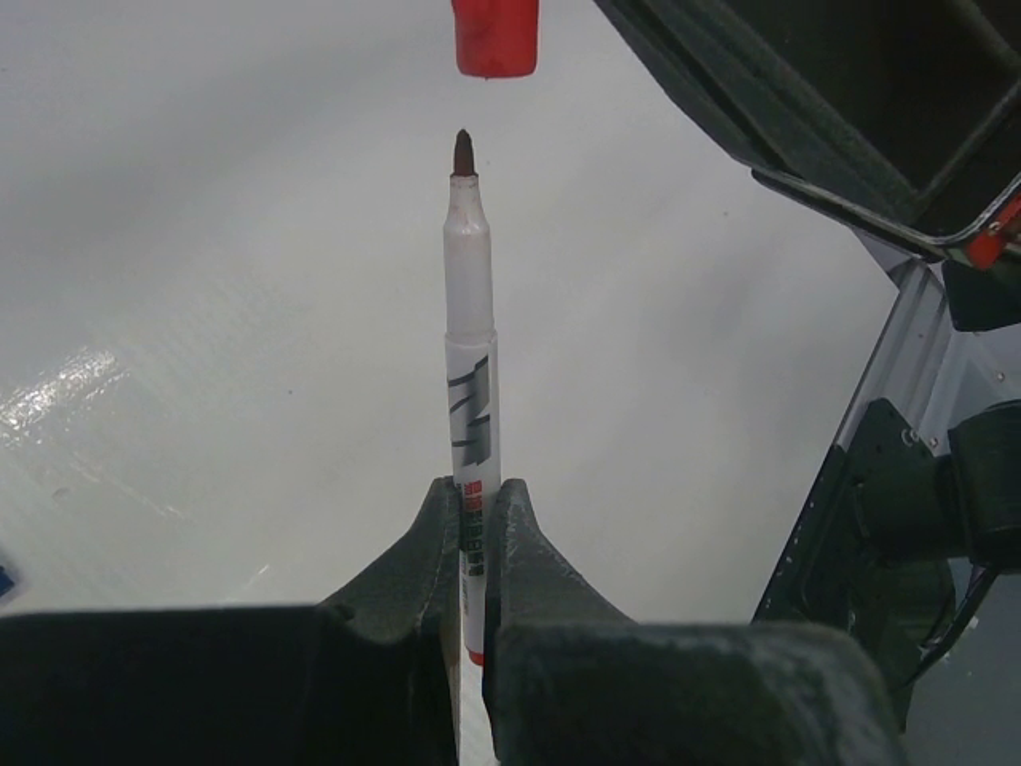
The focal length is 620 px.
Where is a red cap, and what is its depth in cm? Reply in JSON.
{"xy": [495, 31], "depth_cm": 7.7}
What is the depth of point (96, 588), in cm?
21.5
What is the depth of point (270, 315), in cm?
27.6
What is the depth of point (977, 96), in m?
0.088
